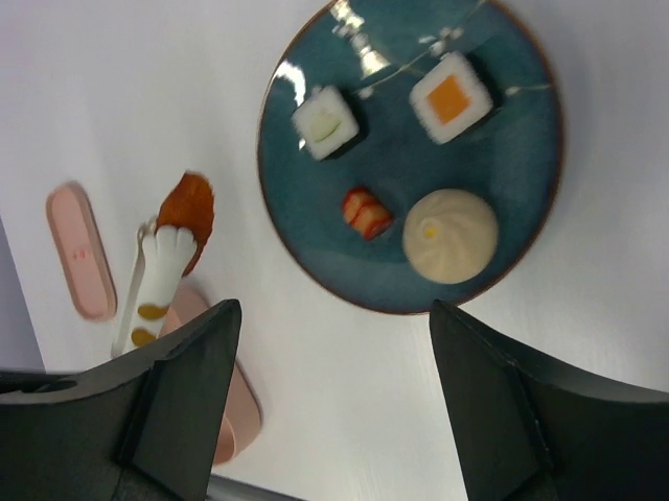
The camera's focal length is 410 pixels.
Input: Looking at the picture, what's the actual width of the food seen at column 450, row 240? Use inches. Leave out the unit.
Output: 2.2
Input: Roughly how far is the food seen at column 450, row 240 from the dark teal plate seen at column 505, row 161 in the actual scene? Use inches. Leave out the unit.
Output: 2.4
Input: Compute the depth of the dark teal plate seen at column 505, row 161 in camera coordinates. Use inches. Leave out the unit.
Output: 9.6
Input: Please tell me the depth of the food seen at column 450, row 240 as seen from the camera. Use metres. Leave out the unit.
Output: 0.236
